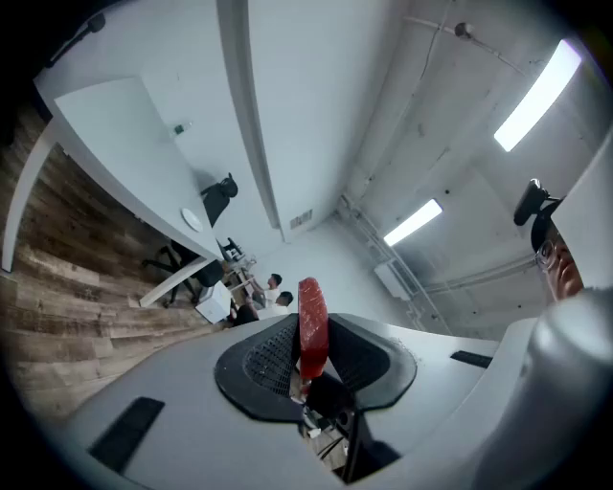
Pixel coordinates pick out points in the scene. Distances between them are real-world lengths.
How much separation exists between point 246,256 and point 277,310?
1.754 meters

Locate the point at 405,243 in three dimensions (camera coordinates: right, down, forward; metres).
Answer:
(1.919, -0.004, 2.557)

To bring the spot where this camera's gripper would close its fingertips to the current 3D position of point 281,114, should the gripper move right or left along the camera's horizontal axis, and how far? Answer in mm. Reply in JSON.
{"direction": "left", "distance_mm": 243}

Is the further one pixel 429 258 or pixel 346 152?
pixel 429 258

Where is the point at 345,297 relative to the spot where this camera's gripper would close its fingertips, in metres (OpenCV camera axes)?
(0.829, 1.160, 3.016)

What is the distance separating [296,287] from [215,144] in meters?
2.851

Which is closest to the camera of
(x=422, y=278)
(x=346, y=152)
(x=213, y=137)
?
(x=213, y=137)

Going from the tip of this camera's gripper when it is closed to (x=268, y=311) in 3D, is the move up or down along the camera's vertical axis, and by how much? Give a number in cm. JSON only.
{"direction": "down", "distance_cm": 72.6}

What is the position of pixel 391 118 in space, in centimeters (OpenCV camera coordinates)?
(101.0, -153.5, 129.3)

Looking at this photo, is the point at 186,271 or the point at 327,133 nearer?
the point at 186,271

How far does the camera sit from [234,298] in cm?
238.4

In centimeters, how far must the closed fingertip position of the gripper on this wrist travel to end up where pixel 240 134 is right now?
156.3

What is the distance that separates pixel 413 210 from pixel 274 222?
243.9 centimetres

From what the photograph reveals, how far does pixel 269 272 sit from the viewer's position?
316.0 cm

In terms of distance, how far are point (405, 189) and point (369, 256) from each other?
6.468ft

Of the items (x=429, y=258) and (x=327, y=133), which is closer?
(x=327, y=133)

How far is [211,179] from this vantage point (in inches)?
49.75

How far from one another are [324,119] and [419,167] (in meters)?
1.426

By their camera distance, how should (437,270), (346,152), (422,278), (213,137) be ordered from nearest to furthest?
(213,137) → (346,152) → (437,270) → (422,278)

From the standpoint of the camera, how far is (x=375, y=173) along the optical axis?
2058 mm

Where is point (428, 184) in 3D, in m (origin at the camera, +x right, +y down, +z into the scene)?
(1.670, -0.830, 1.594)

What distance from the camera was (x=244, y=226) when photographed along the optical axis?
2281 mm

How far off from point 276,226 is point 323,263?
138.1 centimetres

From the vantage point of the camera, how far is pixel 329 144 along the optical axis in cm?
163.3

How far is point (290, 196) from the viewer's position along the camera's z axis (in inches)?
83.93

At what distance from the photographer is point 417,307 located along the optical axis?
2.629m

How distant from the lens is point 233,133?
1.025 metres
